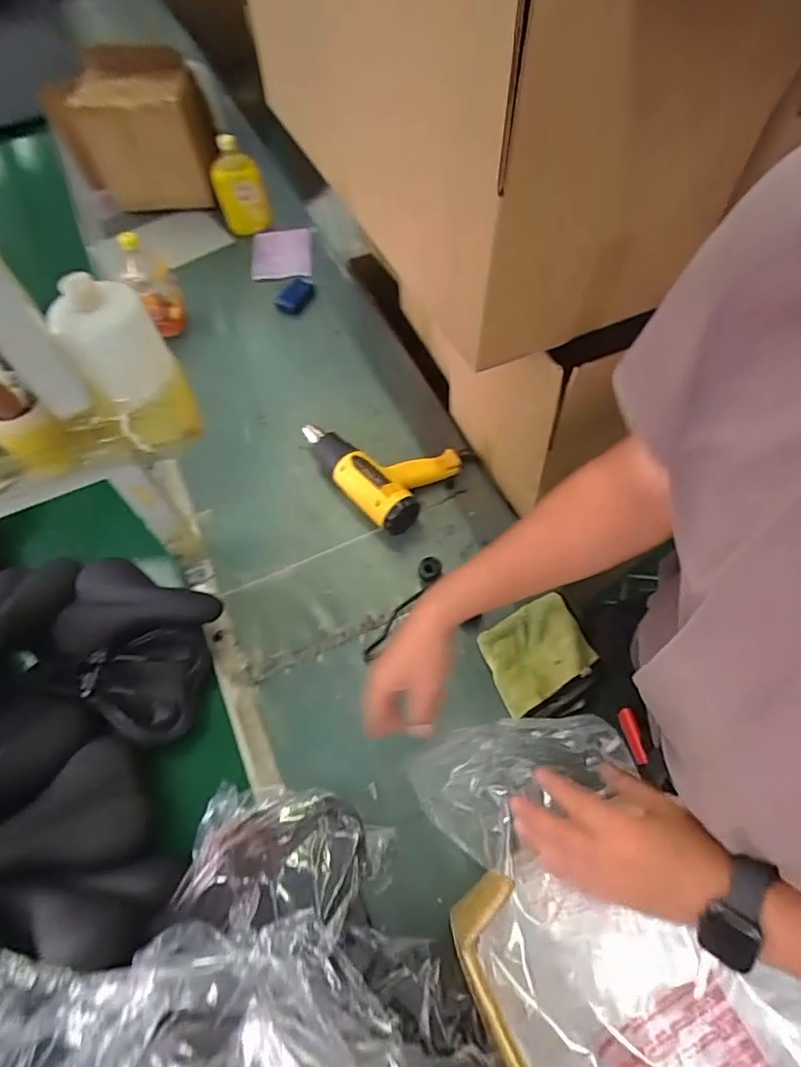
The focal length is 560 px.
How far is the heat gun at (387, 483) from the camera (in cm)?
100.0
